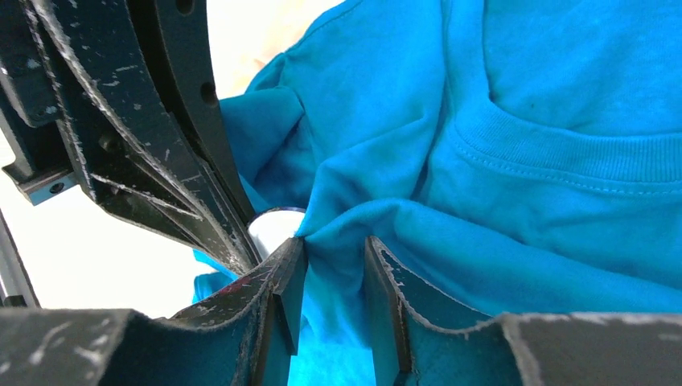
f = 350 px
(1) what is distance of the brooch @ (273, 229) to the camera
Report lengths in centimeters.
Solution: 15.0 cm
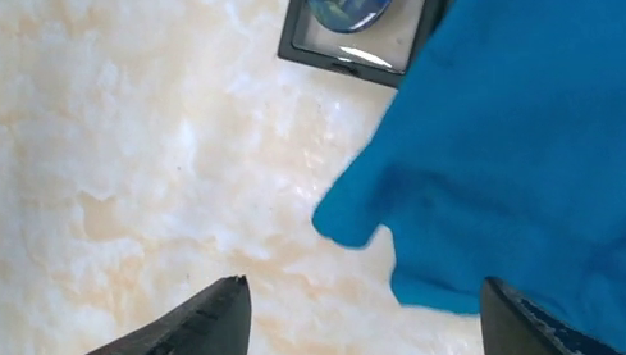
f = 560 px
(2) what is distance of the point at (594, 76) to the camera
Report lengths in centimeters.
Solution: 19.8 cm
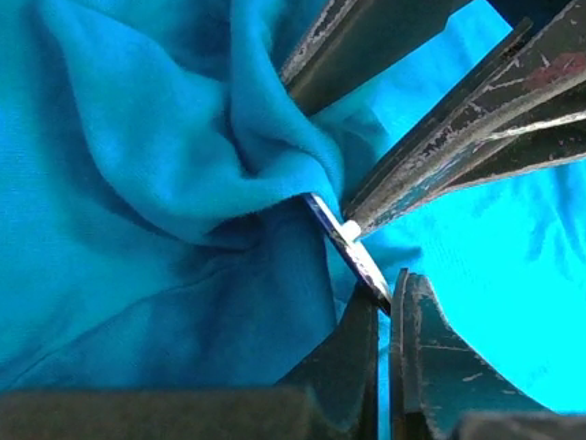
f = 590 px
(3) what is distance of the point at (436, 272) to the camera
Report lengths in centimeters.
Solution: 22.1 cm
